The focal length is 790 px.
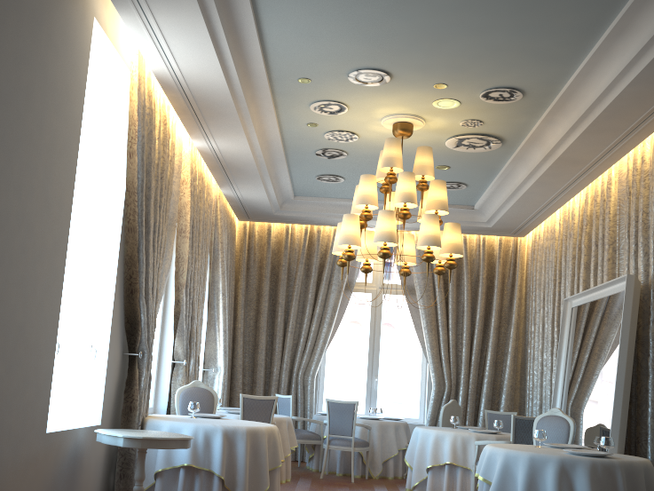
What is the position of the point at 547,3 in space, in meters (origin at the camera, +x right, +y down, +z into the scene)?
(1.70, -1.87, 6.27)

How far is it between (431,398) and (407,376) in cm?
705

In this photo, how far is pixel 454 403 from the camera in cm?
1175

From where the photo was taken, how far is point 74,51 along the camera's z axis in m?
5.86

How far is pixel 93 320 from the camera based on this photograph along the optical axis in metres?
7.21

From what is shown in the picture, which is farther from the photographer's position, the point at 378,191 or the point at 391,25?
the point at 378,191

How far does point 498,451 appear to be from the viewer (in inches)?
286

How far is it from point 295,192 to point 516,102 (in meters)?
5.01

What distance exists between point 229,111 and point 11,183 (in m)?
3.70

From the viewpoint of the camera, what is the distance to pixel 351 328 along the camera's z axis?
20.4 metres

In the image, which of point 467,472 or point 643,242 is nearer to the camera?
point 643,242

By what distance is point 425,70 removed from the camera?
7.66 metres

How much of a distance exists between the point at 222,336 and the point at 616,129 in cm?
654

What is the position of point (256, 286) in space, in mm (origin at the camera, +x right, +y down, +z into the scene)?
(-1260, 724, 13877)

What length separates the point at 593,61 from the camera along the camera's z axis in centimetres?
715

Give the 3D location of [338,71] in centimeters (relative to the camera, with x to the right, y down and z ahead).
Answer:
(11, -170, 778)

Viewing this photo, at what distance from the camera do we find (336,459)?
38.5ft

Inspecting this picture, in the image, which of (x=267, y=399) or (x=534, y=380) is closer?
(x=267, y=399)

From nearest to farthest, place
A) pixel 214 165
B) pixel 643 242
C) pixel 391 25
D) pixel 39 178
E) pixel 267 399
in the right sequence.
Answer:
pixel 39 178 < pixel 391 25 < pixel 643 242 < pixel 267 399 < pixel 214 165

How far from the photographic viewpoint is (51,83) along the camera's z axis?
17.9 ft

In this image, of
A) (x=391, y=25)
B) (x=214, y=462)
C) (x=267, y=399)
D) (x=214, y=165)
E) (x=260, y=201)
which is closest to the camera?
(x=391, y=25)

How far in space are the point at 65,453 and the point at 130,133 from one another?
9.84ft

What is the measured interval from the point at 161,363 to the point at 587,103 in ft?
19.2
